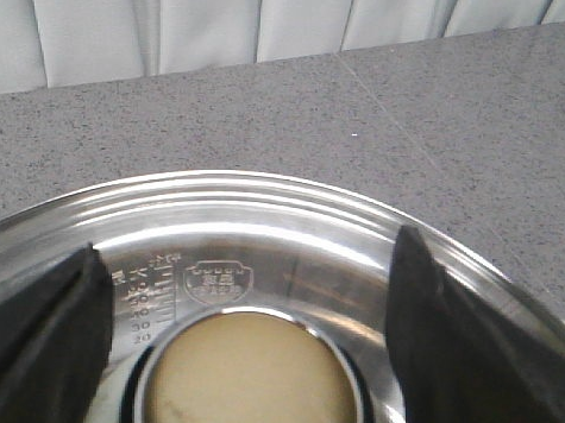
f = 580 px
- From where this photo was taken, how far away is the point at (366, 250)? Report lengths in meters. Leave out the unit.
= 0.220
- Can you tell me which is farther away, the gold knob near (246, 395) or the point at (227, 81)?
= point at (227, 81)
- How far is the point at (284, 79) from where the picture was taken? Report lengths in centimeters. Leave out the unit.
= 53.6
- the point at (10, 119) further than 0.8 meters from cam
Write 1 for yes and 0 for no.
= 0
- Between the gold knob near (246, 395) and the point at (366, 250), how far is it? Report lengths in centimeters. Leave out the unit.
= 12.0
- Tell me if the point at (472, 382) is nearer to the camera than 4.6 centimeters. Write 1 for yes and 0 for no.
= 0
